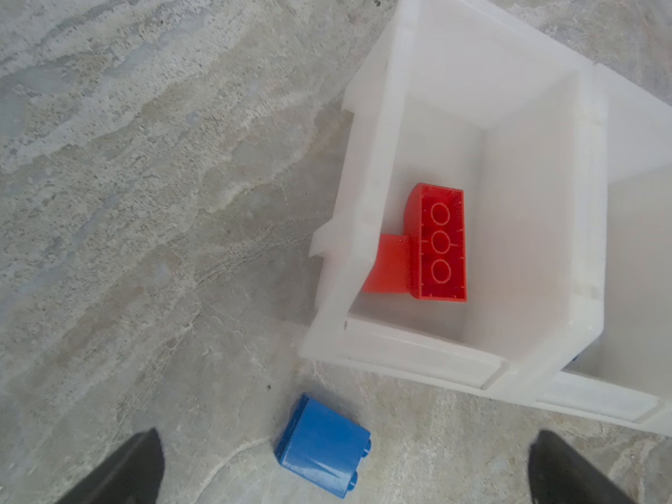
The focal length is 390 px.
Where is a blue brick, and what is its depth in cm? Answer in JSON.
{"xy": [320, 442], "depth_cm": 18.8}
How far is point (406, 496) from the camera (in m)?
0.213
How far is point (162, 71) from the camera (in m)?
0.210
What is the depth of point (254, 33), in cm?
23.3
